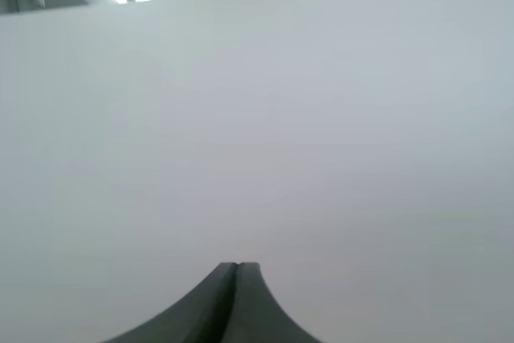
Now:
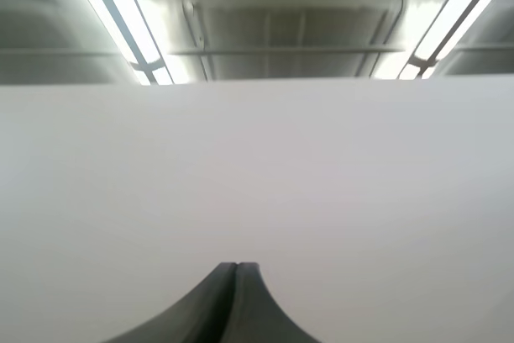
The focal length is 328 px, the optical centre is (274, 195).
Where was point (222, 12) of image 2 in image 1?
out of view
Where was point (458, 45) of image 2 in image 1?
out of view
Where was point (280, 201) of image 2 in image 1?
[293, 184]
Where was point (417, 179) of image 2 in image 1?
[490, 137]
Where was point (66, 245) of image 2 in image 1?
[13, 267]
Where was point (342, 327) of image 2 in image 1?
[381, 338]
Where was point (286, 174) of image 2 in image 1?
[300, 143]
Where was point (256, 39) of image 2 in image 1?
out of view
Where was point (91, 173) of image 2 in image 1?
[20, 163]
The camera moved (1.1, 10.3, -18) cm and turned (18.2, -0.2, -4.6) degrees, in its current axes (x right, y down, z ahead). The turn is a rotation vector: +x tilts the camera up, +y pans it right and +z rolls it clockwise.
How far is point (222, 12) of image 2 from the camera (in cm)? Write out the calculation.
Match in image 1: out of view, so can't triangulate
Estimated depth ≈ 201.9 cm
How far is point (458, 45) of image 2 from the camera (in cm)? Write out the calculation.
Match in image 1: out of view, so can't triangulate
Estimated depth ≈ 227.7 cm
